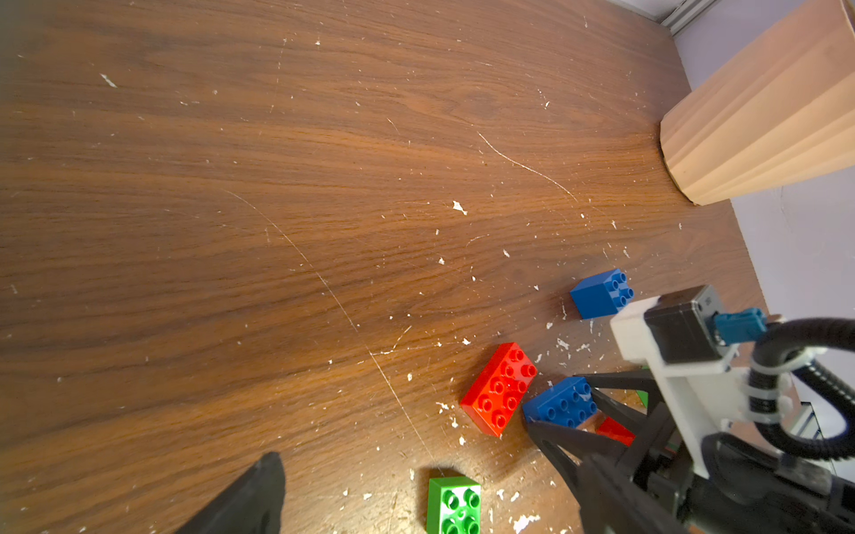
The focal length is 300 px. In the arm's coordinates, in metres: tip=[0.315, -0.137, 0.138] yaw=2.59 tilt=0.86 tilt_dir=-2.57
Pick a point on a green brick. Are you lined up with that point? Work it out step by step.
Green brick: pixel (452, 492)
Where the gripper would land, going straight down: (345, 413)
Error right in the picture ≈ 0.070 m
Error up in the picture ≈ -0.047 m
Picture right, in the arm's axes = (cos(yaw), sin(yaw)) = (cos(2.59), sin(2.59)) = (-0.852, 0.524)
Picture up, in the arm's axes = (-sin(yaw), cos(yaw)) = (-0.524, -0.852)
Move = error right × picture right + error up × picture up = 0.070 × (-0.852, 0.524) + (-0.047) × (-0.524, -0.852) = (-0.035, 0.077) m
Goal = tip + move = (0.315, -0.137) + (-0.035, 0.077) = (0.280, -0.060) m
Distance to move = √((-0.035)² + 0.077²) = 0.085 m
Lined up (within 0.02 m)? 0.085 ≥ 0.02, so no
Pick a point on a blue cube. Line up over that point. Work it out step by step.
Blue cube: pixel (601, 295)
Where the gripper would land, going straight down: (345, 413)
Error right in the picture ≈ 0.226 m
Error up in the picture ≈ 0.091 m
Picture right, in the arm's axes = (cos(yaw), sin(yaw)) = (cos(2.59), sin(2.59)) = (-0.852, 0.524)
Picture up, in the arm's axes = (-sin(yaw), cos(yaw)) = (-0.524, -0.852)
Move = error right × picture right + error up × picture up = 0.226 × (-0.852, 0.524) + 0.091 × (-0.524, -0.852) = (-0.240, 0.041) m
Goal = tip + move = (0.315, -0.137) + (-0.240, 0.041) = (0.075, -0.096) m
Distance to move = √((-0.240)² + 0.041²) = 0.243 m
Lined up before the move (within 0.02 m)? 0.243 ≥ 0.02, so no
